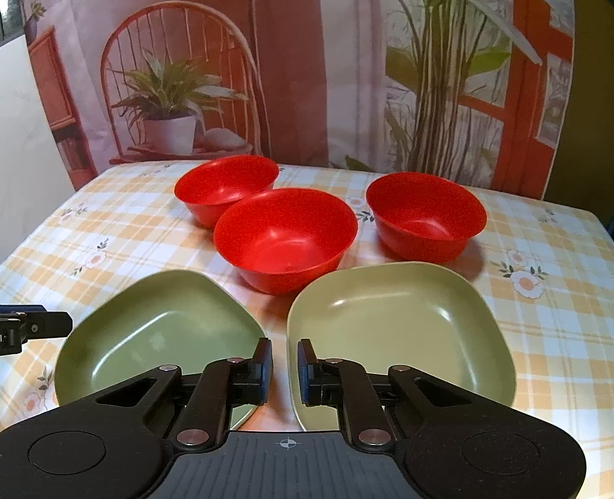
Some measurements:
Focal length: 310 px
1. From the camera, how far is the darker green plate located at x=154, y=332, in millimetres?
204mm
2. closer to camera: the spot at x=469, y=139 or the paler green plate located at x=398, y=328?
the paler green plate located at x=398, y=328
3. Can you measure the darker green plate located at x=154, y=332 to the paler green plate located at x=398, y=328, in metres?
0.186m
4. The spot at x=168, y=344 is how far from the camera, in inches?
7.8in
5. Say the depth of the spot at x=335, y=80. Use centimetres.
44.7cm
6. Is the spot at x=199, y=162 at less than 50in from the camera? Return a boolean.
true
